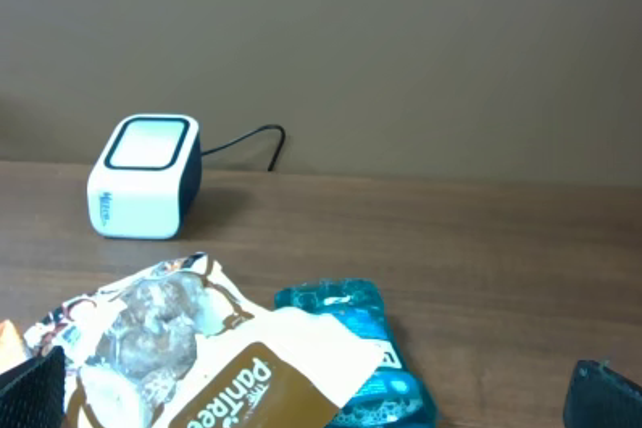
Centering the claw on the blue bottle seen at x=381, y=427 means moving it 3.4 cm right and 15.2 cm down.
With respect to the fingers, the white printed label seen at x=389, y=362 is located on the right.
The along-axis distance from the fingertips to the white barcode scanner seen at x=145, y=176 works out to 37.3 cm.
